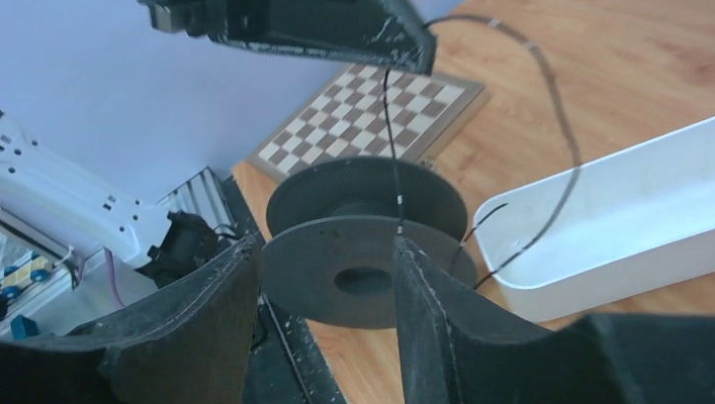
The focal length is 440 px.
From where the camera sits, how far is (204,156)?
782 millimetres

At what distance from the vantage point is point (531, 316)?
1.309ft

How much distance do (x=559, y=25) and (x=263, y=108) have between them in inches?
19.76

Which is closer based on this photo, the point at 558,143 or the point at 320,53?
the point at 320,53

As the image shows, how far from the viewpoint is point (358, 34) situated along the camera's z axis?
6.41 inches

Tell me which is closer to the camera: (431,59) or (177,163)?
(431,59)

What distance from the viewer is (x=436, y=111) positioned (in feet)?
2.014

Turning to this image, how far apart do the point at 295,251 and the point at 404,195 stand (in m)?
0.109

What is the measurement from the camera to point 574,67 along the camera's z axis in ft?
1.953

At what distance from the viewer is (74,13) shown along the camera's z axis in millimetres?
575

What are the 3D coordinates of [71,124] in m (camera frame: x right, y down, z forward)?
(-0.445, -0.120, 0.649)

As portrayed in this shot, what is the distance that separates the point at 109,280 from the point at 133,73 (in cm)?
34.8

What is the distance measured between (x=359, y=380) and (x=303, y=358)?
85 millimetres

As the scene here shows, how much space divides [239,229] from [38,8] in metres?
0.407

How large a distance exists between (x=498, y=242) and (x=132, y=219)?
38.5 cm

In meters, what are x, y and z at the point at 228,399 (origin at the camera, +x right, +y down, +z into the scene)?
(-0.032, 0.048, 0.105)

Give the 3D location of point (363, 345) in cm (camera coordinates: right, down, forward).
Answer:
(0.6, 15.5, 47.0)

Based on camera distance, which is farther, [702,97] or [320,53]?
[702,97]

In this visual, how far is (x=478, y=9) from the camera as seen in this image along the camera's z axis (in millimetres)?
772

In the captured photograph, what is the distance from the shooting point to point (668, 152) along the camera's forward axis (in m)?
0.403

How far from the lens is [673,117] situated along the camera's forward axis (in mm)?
492

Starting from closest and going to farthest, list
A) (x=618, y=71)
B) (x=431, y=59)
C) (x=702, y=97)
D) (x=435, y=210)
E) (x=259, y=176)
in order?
(x=431, y=59), (x=435, y=210), (x=702, y=97), (x=618, y=71), (x=259, y=176)

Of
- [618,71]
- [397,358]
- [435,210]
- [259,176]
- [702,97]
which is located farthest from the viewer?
[259,176]
